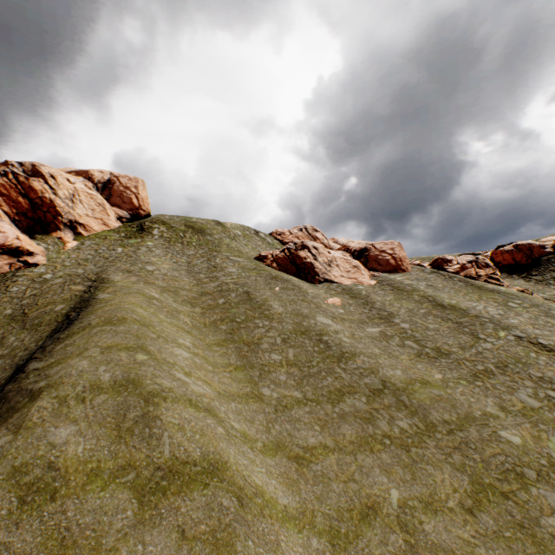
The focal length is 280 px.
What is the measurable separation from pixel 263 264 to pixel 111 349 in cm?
2890

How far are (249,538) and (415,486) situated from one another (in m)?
8.77

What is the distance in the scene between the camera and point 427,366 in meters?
22.3

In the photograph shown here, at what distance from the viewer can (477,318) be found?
2881 centimetres

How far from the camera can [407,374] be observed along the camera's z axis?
20.7 m

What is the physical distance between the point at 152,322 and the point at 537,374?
94.7ft

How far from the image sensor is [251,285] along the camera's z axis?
33219 mm

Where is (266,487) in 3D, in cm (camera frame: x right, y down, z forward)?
(-43, 842, 1112)

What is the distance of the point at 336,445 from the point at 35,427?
13.1 meters

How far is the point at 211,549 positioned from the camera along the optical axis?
8.23m

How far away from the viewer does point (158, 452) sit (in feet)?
33.6

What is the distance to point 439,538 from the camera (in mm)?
11172

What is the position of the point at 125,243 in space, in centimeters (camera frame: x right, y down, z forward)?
(-2233, -503, 4072)

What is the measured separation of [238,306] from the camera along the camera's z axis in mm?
28031

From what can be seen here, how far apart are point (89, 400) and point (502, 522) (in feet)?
60.4

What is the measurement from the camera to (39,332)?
20.3m

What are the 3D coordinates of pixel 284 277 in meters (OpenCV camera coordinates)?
(0.99, 0.06, 37.09)

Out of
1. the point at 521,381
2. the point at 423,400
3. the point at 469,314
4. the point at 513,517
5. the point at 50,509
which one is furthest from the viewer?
the point at 469,314

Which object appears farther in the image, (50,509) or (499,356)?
(499,356)

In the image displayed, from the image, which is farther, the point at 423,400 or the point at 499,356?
the point at 499,356

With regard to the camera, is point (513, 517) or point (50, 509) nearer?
point (50, 509)

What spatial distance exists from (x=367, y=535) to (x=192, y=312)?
2030 centimetres

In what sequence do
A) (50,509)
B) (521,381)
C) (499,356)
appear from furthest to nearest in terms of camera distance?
(499,356) → (521,381) → (50,509)
